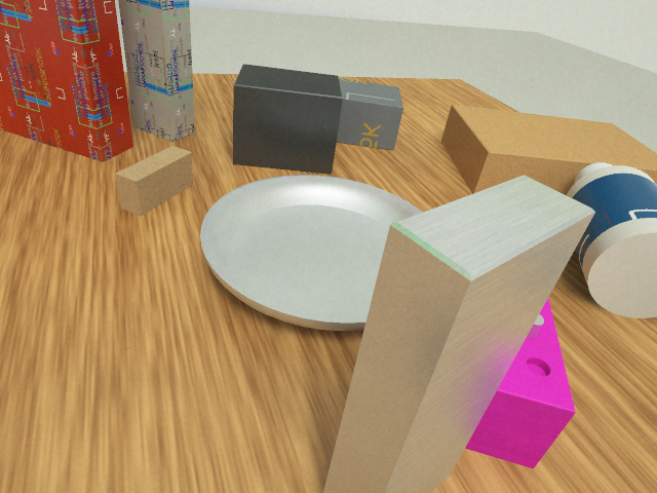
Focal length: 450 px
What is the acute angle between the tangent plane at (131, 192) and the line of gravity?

Around 0 degrees.

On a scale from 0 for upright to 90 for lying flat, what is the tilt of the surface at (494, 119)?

Around 90 degrees.

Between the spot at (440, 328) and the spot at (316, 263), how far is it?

Around 18 centimetres.

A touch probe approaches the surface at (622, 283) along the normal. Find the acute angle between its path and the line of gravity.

Around 90 degrees.

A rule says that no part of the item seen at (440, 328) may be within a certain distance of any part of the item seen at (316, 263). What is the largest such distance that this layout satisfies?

Around 5 centimetres.

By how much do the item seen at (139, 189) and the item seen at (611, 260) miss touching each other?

Around 25 centimetres.

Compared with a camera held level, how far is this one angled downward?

Around 35 degrees.

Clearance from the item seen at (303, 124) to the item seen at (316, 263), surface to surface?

Around 4 centimetres.

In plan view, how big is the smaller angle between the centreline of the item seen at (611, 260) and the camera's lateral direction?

Around 75 degrees.

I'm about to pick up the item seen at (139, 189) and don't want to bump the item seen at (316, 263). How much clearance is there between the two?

Around 4 centimetres.

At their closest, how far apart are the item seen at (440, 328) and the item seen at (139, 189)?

Around 20 centimetres.

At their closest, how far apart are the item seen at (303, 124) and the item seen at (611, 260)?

Around 17 centimetres.

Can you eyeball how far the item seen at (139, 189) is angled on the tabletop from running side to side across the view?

Around 66 degrees.

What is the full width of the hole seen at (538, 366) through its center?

Around 1 centimetre.

